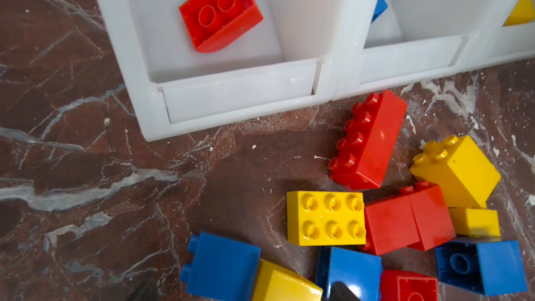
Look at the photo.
- I want a half-size crop that excludes the yellow brick located at (453, 164). Which half do I discard, left or right?
- Right
- If the photo is cropped starting at the upper edge, would the blue brick located at (218, 276) be removed before the yellow brick located at (453, 164)?
- No
- Scanning the image right to left, which of the blue brick located at (218, 276) or the yellow brick located at (453, 164) would the arm reach last?
- The blue brick
